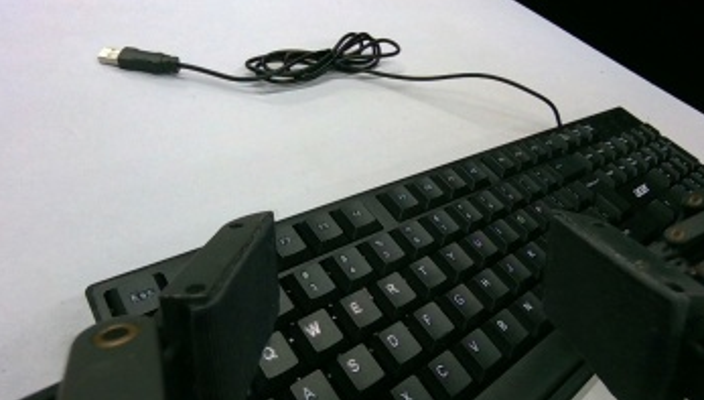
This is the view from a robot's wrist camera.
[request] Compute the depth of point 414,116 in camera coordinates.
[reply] About 32.6 centimetres.
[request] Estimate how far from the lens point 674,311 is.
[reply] About 6.5 centimetres.
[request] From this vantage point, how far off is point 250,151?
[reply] About 25.5 centimetres.
